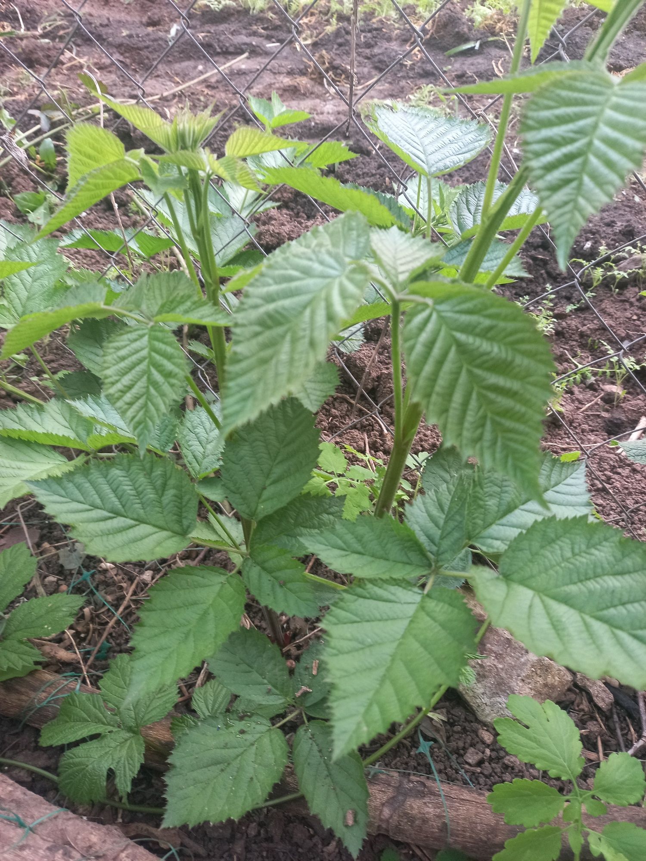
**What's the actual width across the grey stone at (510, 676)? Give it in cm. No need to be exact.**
About 6 centimetres across.

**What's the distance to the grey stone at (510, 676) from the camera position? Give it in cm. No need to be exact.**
The camera is 44 centimetres from the grey stone at (510, 676).

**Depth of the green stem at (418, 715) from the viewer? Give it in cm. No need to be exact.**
34 centimetres, roughly.

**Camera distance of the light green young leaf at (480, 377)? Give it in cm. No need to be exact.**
24 centimetres, roughly.

